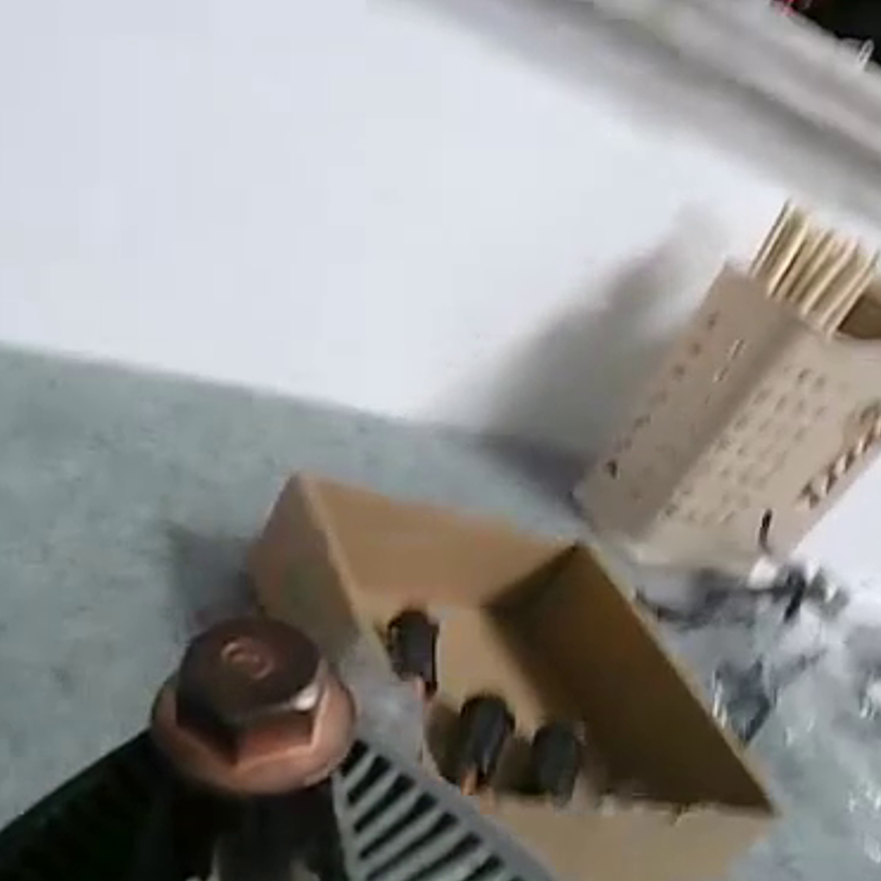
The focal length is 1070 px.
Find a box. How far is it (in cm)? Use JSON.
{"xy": [535, 616], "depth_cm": 46.8}
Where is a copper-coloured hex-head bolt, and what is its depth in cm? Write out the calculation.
Location: (255, 711)
Endpoints: (181, 666), (337, 761)
Span in the image = sqrt((337 - 181)^2 + (761 - 666)^2) = 183 px
True span: about 2.0 cm
Depth = focal length * true span / span in the image = 1070 * 2.0 / 183 = 11.7 cm
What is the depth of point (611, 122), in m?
0.55
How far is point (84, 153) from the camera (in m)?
0.45
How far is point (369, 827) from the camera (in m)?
0.11
